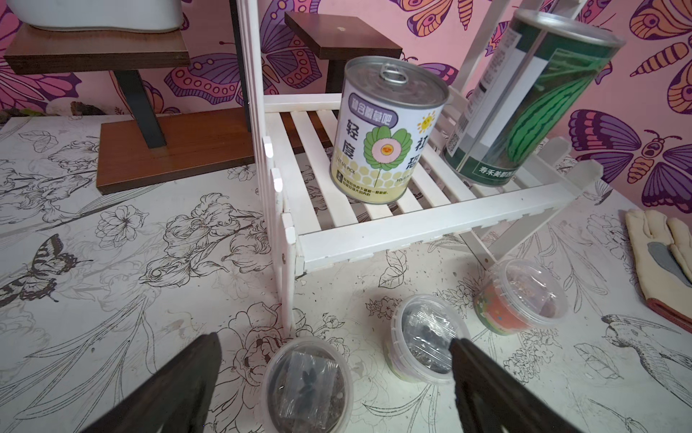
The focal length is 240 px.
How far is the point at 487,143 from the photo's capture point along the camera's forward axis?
0.218m

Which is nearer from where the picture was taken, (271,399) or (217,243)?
(271,399)

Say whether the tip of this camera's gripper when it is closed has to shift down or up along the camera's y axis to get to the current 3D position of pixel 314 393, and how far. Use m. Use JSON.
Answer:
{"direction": "down", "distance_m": 0.075}

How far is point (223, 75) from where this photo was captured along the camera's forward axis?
1.576 ft

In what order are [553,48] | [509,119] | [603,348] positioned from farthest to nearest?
[603,348] → [509,119] → [553,48]

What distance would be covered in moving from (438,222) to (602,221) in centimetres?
47.8

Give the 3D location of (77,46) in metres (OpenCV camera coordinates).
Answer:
(-0.259, -0.157, 0.243)

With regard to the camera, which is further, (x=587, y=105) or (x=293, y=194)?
(x=587, y=105)

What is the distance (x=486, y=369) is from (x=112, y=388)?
290 mm

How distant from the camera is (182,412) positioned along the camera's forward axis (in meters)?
0.079

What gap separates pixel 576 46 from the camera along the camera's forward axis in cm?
15.9

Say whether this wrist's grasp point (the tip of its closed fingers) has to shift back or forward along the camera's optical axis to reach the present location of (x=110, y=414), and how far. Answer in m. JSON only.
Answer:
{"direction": "back", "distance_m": 0.034}

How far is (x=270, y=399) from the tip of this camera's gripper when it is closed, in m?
0.118

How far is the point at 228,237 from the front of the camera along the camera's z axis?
12.47 inches

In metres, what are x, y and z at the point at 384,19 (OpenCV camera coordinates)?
(0.102, -0.368, 0.495)

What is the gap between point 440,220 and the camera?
190 mm

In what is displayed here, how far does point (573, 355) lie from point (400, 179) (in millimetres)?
304

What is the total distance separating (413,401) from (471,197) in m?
0.191

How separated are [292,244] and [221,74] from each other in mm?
482

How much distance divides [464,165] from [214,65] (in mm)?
477

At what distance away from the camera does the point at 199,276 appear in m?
0.281

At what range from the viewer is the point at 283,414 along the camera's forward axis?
16.9 cm

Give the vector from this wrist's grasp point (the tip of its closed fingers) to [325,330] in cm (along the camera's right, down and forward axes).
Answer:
(-1.1, 6.9, 16.7)

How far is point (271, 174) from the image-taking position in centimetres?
16.1

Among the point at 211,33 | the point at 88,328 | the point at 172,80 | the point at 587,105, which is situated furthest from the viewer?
the point at 587,105

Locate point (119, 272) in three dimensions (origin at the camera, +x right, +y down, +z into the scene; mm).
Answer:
(-239, 63, 270)

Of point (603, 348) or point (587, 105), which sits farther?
point (587, 105)
